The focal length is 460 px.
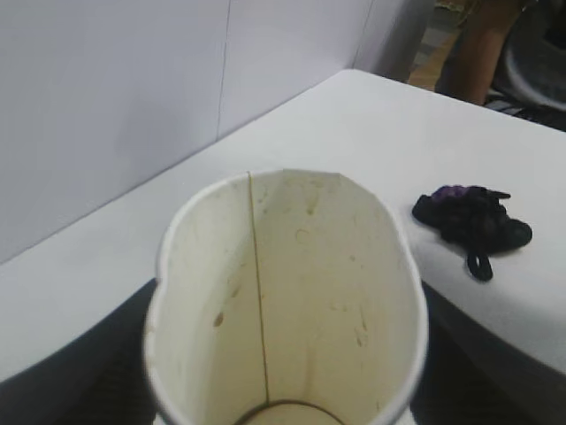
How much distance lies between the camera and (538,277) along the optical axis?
0.419m

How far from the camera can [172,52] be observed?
0.425m

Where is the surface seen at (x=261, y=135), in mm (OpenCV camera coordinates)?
(-34, -82, 568)

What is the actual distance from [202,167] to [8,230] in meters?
0.198

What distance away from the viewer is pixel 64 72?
0.344 metres

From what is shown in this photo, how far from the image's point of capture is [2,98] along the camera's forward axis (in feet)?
1.041

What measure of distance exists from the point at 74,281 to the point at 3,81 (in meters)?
0.158

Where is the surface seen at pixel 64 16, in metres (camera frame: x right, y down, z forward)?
(-0.157, -0.129, 0.323)

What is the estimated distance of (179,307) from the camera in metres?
0.115

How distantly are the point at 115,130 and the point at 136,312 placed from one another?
356 millimetres

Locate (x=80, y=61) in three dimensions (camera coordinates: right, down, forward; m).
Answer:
(-0.159, -0.106, 0.351)

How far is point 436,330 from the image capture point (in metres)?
0.094

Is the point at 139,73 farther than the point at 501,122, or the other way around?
the point at 501,122

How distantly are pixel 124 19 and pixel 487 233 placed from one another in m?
0.359

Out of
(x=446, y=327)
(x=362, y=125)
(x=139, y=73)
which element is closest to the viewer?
(x=446, y=327)

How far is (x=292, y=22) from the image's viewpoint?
1.859 ft

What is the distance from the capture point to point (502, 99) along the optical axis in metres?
0.962

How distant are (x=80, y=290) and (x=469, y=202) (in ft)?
1.127

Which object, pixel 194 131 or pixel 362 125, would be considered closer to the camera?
pixel 194 131

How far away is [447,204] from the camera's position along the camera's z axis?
0.431 meters

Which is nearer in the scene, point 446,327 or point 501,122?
point 446,327

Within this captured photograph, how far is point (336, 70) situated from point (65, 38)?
47.1 centimetres

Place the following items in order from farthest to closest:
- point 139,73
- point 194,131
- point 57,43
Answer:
point 194,131
point 139,73
point 57,43
